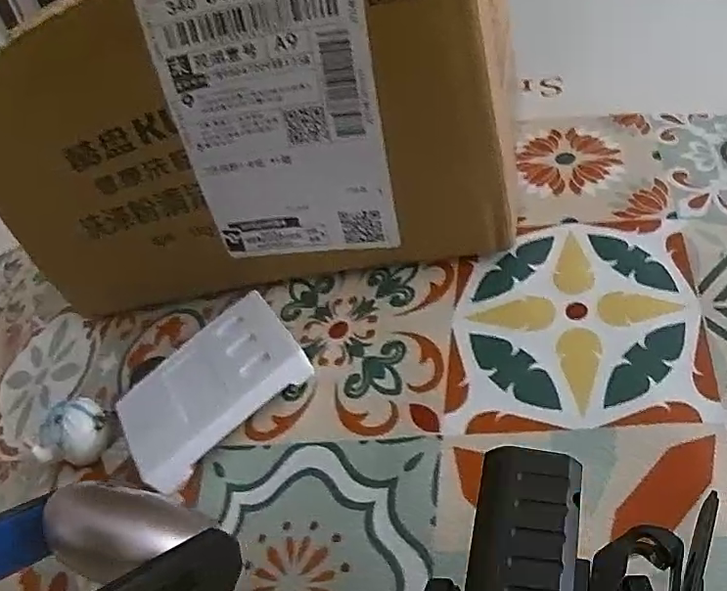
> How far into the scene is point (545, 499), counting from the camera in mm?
110 mm.
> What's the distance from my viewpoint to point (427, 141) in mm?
203 mm.
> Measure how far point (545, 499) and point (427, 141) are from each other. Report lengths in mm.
133 mm.
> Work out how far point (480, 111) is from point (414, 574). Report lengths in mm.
147 mm.
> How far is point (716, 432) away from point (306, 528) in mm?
136 mm.
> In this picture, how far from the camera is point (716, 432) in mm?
160 mm.
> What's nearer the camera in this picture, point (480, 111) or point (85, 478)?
Point (480, 111).
